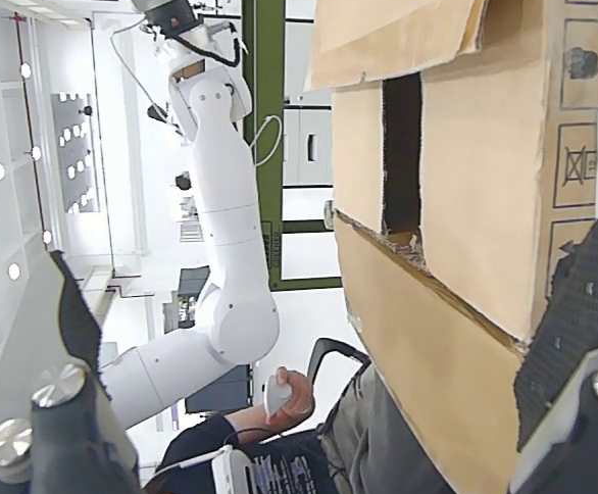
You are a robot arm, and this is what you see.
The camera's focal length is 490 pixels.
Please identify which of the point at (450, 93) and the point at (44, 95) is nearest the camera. The point at (450, 93) is closer to the camera.
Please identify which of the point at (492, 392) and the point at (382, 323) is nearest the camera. The point at (492, 392) is closer to the camera.
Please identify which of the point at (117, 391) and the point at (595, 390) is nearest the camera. The point at (595, 390) is closer to the camera.
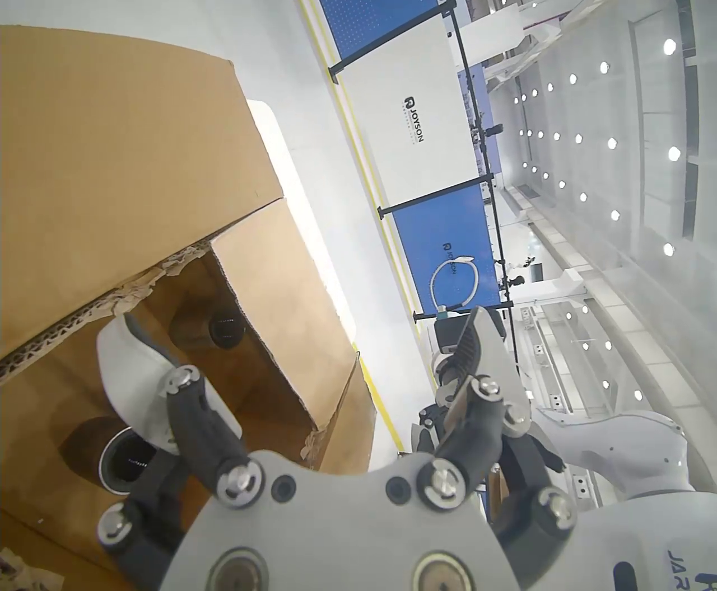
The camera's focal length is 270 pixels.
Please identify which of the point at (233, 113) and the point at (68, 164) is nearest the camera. The point at (68, 164) is closer to the camera.
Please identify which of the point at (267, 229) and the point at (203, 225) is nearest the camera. The point at (203, 225) is closer to the camera.
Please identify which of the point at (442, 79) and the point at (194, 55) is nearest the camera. The point at (194, 55) is closer to the camera.
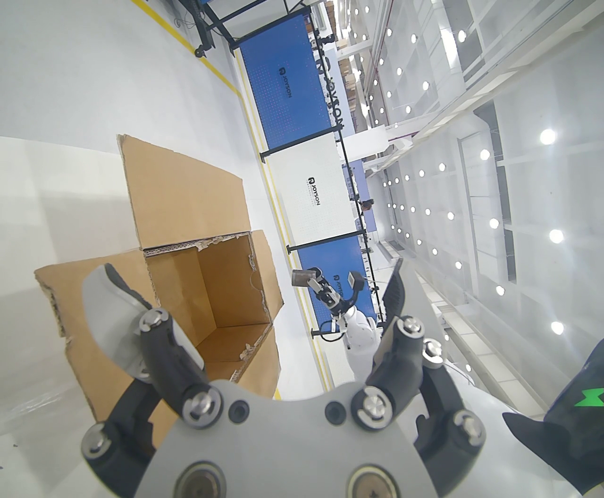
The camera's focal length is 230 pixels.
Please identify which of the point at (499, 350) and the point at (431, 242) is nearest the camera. The point at (499, 350) is closer to the camera.
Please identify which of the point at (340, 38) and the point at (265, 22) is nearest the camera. The point at (265, 22) is closer to the camera.
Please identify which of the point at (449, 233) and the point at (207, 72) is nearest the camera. The point at (207, 72) is closer to the camera.
